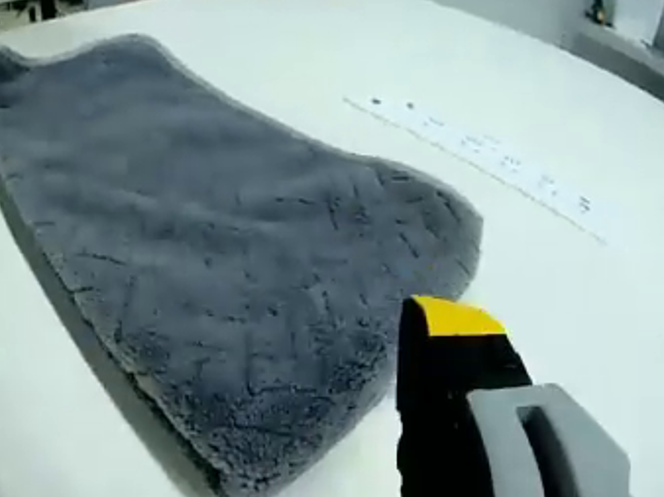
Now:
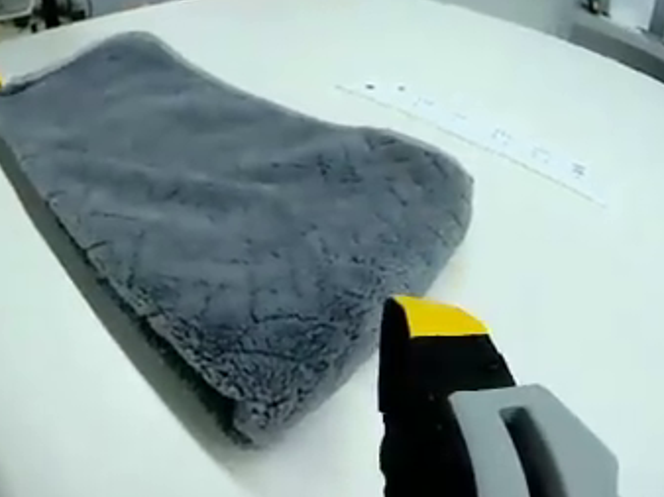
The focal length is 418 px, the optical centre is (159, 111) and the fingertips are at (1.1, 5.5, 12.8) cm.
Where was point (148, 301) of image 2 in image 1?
[136, 360]
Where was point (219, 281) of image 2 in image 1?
[213, 343]
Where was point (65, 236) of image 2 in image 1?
[51, 271]
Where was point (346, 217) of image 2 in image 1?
[353, 268]
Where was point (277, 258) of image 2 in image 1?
[276, 316]
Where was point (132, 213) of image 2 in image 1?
[123, 255]
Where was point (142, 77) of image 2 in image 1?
[138, 86]
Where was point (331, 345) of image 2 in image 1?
[327, 418]
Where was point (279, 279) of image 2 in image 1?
[278, 343]
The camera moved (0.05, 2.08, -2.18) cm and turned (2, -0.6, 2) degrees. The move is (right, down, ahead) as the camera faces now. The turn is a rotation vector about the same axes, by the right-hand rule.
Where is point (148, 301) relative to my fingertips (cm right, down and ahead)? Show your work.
Same point in image 1: (136, 360)
Lens distortion: too large to triangulate
Depth by eye ≈ 14.8 cm
Right of the camera ≈ -0.4 cm
Down from the camera ≈ 7.3 cm
Offset = (right, down, depth) - fingertips = (-0.4, 7.3, 14.8) - (1.1, 5.5, 12.8) = (-1.5, 1.8, 2.0) cm
Is that point where the fingertips would close? no
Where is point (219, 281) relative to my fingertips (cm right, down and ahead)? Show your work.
Same point in image 1: (213, 343)
Lens distortion: too large to triangulate
Depth by eye ≈ 14.9 cm
Right of the camera ≈ 2.3 cm
Down from the camera ≈ 6.5 cm
Offset = (right, down, depth) - fingertips = (2.3, 6.5, 14.9) - (1.1, 5.5, 12.8) = (1.2, 1.0, 2.1) cm
Is that point where the fingertips would close? no
